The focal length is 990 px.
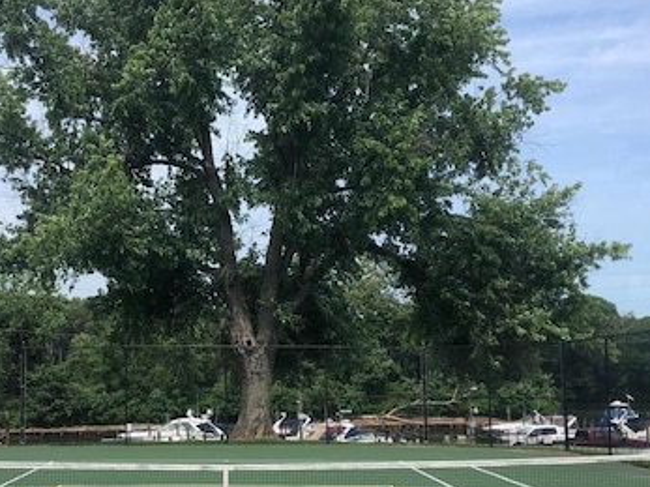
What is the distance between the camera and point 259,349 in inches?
1355

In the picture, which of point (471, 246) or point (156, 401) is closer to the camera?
point (471, 246)

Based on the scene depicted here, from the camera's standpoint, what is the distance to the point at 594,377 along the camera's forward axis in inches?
2063

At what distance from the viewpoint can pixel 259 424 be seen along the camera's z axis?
3429cm

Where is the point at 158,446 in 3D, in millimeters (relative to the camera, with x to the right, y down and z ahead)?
(-5393, 6589, 31853)

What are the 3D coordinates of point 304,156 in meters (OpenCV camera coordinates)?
(-0.73, -3.02, 34.57)

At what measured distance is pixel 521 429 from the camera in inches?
1833

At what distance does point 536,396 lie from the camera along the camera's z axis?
65.8 meters

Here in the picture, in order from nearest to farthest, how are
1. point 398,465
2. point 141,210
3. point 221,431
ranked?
point 398,465, point 141,210, point 221,431

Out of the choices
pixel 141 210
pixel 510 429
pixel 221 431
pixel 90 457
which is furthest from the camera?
pixel 510 429

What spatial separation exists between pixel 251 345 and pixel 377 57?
10936 mm

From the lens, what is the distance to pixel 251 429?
3439 cm

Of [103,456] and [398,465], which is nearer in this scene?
[398,465]

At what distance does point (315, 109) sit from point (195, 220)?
611cm

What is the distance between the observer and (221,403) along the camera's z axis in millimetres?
42465

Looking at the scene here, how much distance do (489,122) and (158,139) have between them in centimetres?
1199

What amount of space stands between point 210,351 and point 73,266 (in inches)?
434

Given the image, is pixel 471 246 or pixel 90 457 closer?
pixel 90 457

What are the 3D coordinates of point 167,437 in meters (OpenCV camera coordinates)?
(-5.88, 7.26, 36.83)

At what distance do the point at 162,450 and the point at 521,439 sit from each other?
67.0 feet

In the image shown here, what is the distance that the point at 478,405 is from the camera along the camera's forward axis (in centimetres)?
5926

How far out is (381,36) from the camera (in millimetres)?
35131

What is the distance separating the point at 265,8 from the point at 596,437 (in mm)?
18056
